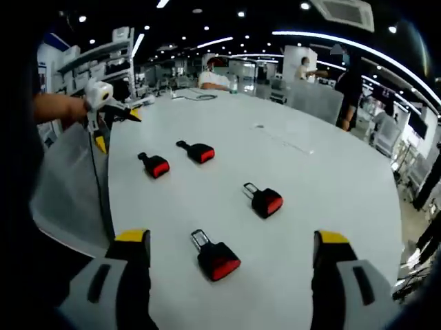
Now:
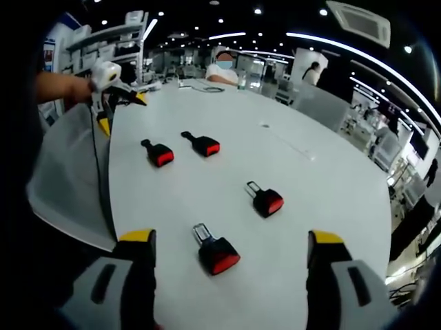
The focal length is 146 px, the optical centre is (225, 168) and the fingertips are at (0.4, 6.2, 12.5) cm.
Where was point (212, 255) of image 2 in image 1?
[211, 260]
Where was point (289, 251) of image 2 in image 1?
[292, 251]
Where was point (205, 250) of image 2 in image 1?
[204, 255]
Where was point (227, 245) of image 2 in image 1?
[227, 250]
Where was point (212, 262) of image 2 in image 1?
[212, 267]
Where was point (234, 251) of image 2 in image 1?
[234, 256]
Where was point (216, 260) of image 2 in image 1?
[216, 266]
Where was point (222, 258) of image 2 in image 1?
[222, 264]
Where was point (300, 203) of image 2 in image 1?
[301, 200]
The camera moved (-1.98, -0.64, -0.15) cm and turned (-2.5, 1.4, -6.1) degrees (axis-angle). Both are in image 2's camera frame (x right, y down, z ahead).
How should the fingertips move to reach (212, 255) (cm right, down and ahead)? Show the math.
Match in image 1: (211, 260)
Lens distortion: too large to triangulate
Estimated depth ≈ 18.0 cm
Right of the camera ≈ -1.8 cm
Down from the camera ≈ 12.3 cm
From the fingertips = (right, down, depth) - fingertips = (-1.8, 12.3, 18.0) - (0.4, 6.2, 12.5) = (-2.2, 6.1, 5.5) cm
Between the fingers? no
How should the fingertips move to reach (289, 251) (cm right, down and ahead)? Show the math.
Match in image 1: (292, 251)
Lens distortion: too large to triangulate
Estimated depth ≈ 21.5 cm
Right of the camera ≈ 11.5 cm
Down from the camera ≈ 15.1 cm
From the fingertips = (right, down, depth) - fingertips = (11.5, 15.1, 21.5) - (0.4, 6.2, 12.5) = (11.1, 8.9, 9.0) cm
Between the fingers? no
